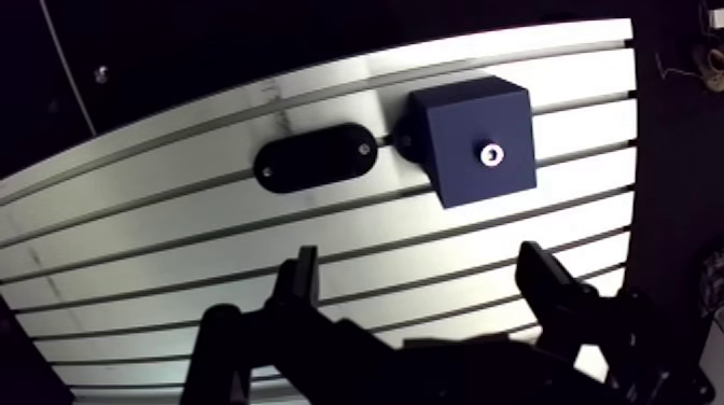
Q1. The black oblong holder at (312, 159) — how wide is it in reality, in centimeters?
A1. Maybe 4.4cm.

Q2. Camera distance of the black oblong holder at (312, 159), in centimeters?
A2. 33.4cm.

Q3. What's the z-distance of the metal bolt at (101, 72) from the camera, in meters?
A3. 1.073m or so.

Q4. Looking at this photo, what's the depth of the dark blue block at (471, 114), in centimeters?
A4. 26.0cm or so.

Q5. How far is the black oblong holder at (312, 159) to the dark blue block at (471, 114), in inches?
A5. I get 5.3in.

